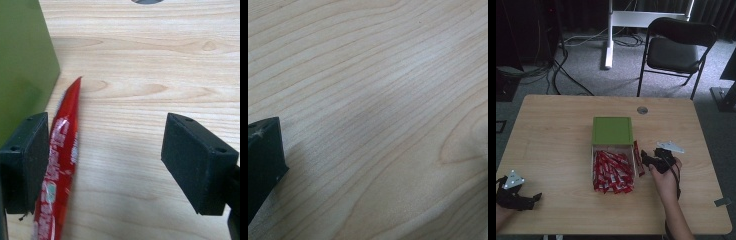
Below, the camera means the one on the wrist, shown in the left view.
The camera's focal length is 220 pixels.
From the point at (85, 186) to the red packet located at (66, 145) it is 3.1 cm.
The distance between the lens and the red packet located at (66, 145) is 14.9 cm.
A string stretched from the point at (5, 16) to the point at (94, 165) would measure 11.1 cm.
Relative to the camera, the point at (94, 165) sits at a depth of 15.3 cm.
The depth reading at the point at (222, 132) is 16.7 cm.
